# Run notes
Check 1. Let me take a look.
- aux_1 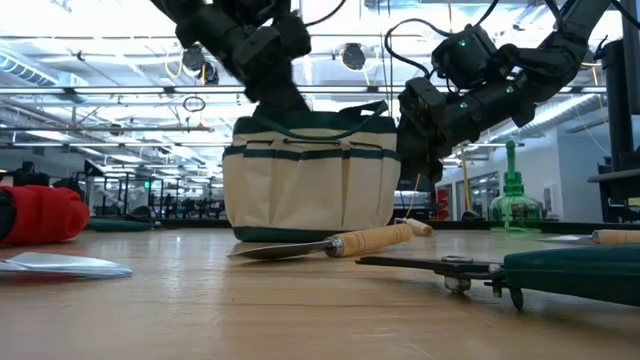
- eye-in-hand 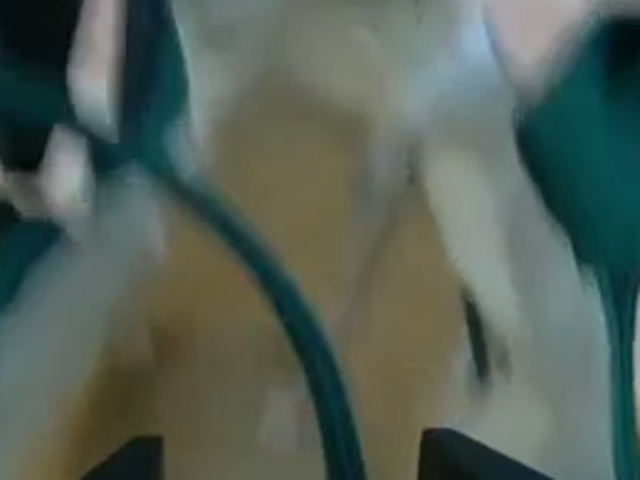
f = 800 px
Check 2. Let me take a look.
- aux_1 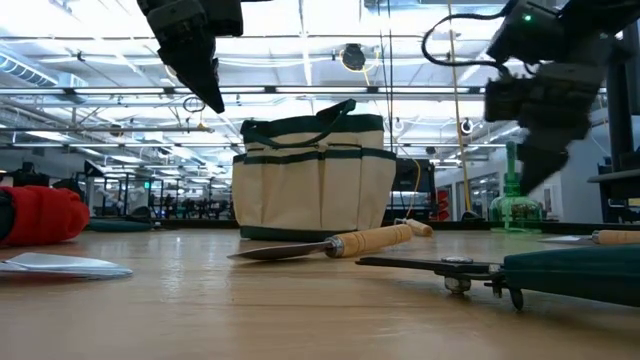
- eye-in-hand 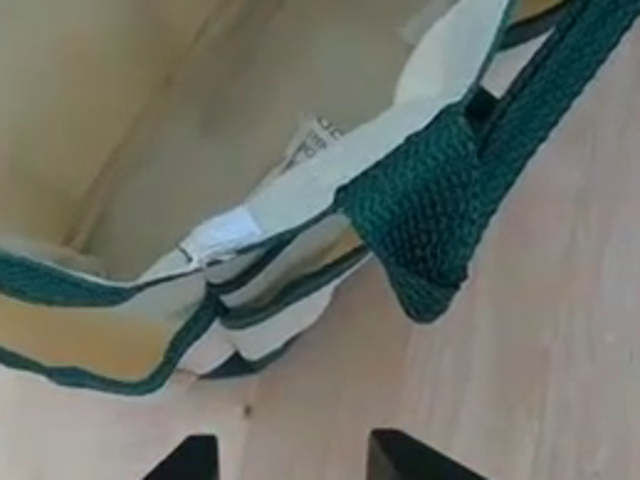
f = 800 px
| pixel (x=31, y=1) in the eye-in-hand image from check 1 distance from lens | 0.190 m |
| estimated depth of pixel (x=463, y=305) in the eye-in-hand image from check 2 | 0.277 m |
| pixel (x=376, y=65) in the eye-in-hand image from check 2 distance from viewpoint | 0.300 m |
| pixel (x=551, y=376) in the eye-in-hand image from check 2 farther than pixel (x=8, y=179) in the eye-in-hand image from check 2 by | 0.038 m |
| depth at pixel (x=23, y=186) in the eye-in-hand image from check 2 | 0.242 m |
